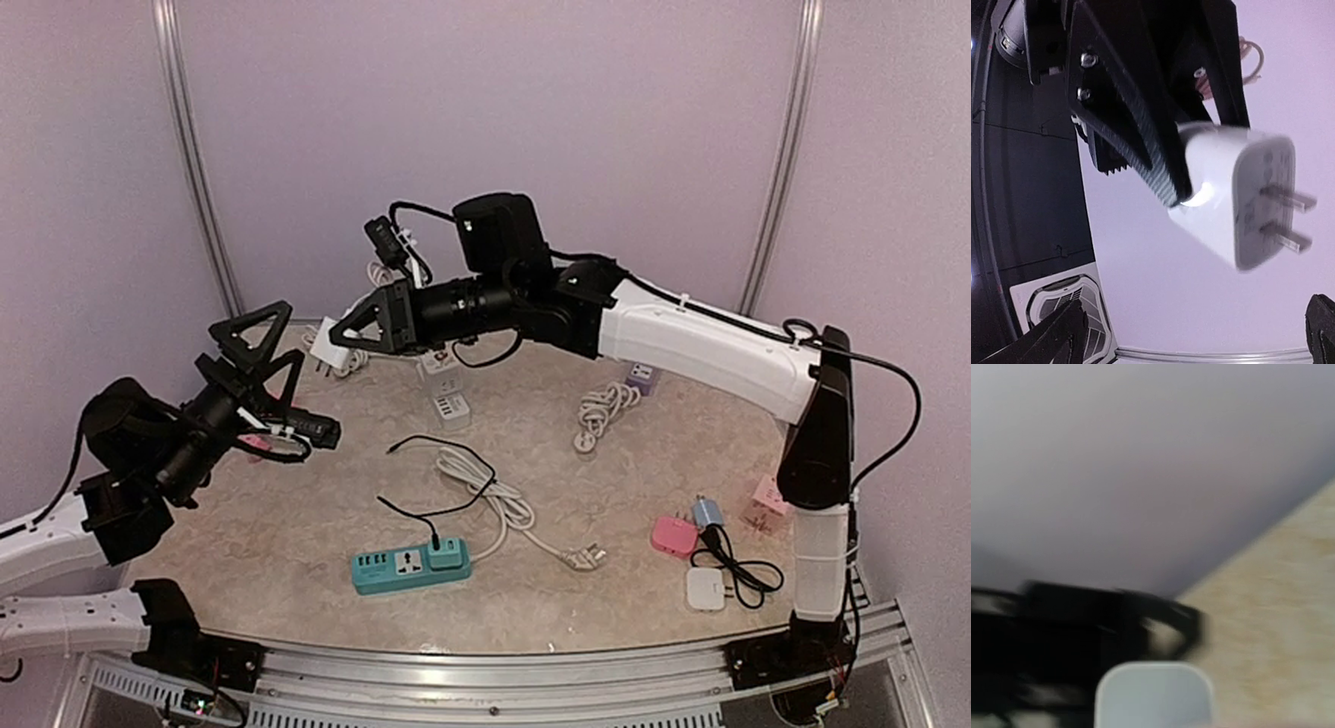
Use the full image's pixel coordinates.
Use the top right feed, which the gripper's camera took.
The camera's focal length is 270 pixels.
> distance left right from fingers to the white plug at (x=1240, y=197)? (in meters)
Around 0.012 m to the right.
